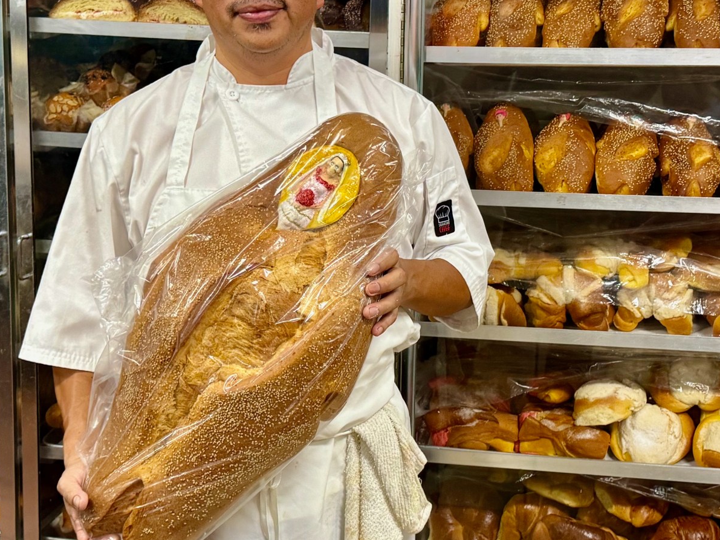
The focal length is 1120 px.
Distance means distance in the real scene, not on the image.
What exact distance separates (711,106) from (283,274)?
1134 mm

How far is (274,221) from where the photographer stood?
1.61 metres

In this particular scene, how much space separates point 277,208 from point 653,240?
0.98 meters

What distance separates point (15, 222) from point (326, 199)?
111 centimetres

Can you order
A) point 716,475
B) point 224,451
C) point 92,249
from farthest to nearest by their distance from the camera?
point 716,475 → point 92,249 → point 224,451

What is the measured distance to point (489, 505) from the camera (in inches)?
95.4

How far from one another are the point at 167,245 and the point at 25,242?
2.89ft

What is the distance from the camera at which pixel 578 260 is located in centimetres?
225

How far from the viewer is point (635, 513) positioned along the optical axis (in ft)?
7.57

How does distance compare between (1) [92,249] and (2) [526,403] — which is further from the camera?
(2) [526,403]

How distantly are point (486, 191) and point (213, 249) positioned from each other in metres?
0.72

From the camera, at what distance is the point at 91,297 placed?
183 cm

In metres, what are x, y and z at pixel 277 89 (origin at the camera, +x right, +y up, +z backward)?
(-0.13, 0.29, -1.82)

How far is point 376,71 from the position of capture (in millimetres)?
2022

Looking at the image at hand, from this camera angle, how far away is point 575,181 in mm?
2161

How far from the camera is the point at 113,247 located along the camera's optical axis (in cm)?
186

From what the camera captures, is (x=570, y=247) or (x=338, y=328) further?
(x=570, y=247)

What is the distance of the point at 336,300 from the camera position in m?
1.57

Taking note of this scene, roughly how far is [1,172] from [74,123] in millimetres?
189

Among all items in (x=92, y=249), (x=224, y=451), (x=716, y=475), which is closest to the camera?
(x=224, y=451)

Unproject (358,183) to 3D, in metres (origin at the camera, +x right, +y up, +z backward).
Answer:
(0.00, 0.12, -1.61)

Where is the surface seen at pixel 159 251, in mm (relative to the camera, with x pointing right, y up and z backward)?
(-301, 28, -1694)
